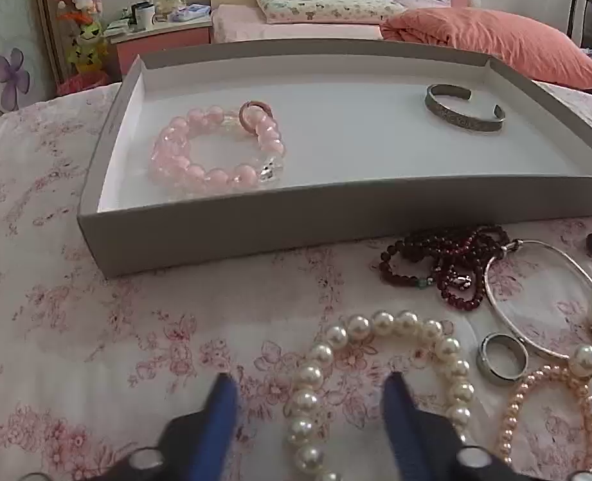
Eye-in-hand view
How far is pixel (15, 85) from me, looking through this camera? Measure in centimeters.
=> I'd say 129.3 centimeters.
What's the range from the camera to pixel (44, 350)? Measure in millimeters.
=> 130 millimeters, roughly.
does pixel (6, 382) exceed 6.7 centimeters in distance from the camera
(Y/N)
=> Y
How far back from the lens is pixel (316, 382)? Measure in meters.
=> It's 0.122 meters away.
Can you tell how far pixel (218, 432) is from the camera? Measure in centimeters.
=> I'd estimate 8.8 centimeters.
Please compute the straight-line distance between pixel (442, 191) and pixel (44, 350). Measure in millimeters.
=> I'd say 179 millimeters.
